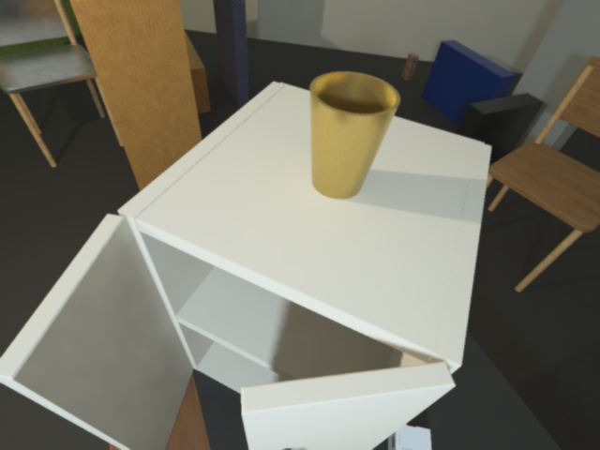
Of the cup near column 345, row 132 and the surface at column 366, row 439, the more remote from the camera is the surface at column 366, row 439.
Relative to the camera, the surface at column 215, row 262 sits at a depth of 0.25 m.
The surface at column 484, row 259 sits 1.72 m from the camera.
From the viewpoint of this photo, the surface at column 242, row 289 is 0.41 m away.
